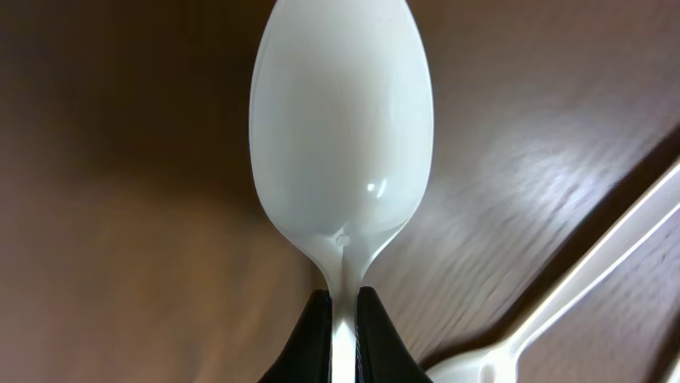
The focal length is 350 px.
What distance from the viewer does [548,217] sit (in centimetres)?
10.7

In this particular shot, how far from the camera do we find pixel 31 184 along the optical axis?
11.0 cm

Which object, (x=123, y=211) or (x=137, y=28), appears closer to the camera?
(x=137, y=28)

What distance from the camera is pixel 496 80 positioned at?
0.090 meters

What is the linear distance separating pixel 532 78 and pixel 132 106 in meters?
0.110

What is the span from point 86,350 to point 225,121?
0.124 meters

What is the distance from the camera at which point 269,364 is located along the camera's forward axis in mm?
144

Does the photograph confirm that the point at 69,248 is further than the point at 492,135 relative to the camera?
Yes

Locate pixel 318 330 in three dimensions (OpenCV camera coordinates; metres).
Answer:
(-0.004, 0.028, 0.070)

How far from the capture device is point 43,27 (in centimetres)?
8.8

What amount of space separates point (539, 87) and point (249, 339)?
13.3 centimetres

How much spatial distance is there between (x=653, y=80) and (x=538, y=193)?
39 mm

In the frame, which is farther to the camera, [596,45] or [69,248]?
[69,248]

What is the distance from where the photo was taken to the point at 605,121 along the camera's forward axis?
9.3 cm

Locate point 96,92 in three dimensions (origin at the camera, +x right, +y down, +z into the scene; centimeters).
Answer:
(-6.7, -2.7, 9.6)

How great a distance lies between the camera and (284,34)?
8.5 cm

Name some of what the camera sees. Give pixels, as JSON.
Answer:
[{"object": "glossy white plastic spoon", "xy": [340, 127]}]

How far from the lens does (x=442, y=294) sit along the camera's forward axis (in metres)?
0.123
